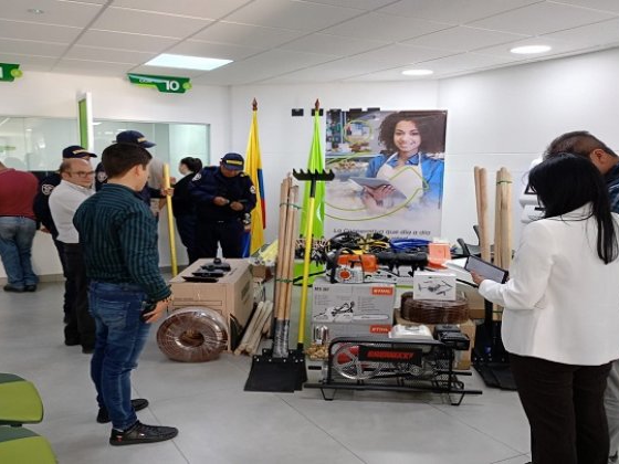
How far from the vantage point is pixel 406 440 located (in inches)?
112

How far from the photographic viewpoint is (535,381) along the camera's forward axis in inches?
73.4

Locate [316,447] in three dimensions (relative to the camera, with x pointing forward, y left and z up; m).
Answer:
(2.76, -0.04, -1.15)

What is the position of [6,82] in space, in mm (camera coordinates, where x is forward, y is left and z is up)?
(5966, 3515, 1735)

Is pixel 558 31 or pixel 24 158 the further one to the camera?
pixel 24 158

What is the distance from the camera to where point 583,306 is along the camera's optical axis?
1.76 metres

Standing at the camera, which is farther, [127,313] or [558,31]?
[558,31]

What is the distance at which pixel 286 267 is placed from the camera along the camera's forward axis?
12.9 ft

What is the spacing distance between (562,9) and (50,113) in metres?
5.57

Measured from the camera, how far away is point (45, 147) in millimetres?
6398

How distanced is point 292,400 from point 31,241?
4.28m

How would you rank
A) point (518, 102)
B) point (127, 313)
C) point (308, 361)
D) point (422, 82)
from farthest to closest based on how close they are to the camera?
point (422, 82) > point (518, 102) > point (308, 361) > point (127, 313)

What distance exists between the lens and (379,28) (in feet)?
13.4

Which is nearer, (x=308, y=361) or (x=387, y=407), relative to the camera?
(x=387, y=407)

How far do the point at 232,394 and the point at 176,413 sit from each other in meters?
0.41

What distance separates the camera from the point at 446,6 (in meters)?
3.48

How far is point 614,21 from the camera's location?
3839 mm

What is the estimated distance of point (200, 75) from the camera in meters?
6.35

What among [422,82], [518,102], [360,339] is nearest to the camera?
[360,339]

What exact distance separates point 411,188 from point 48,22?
397 centimetres

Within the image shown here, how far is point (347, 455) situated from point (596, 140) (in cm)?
193

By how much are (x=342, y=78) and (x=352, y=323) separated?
385 centimetres

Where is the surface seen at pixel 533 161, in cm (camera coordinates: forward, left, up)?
(538, -231, 73)
